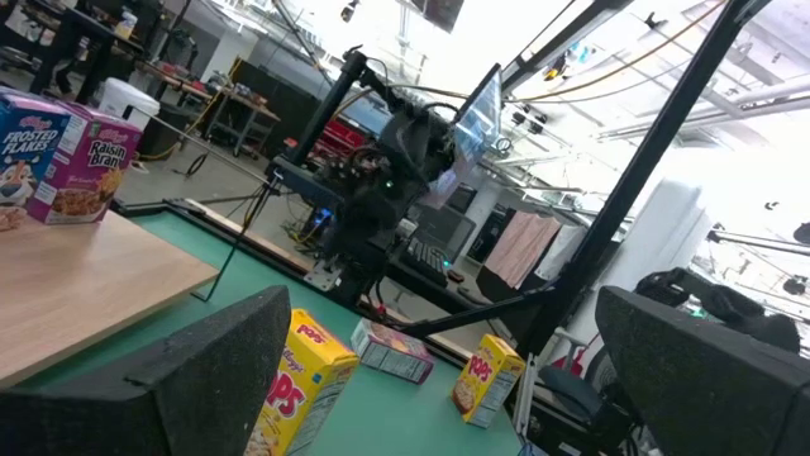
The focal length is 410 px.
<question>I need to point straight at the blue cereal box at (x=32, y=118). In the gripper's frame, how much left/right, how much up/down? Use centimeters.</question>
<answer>33.3cm to the left, then 2.8cm up</answer>
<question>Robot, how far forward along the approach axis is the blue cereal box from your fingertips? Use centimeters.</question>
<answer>26.1cm</answer>
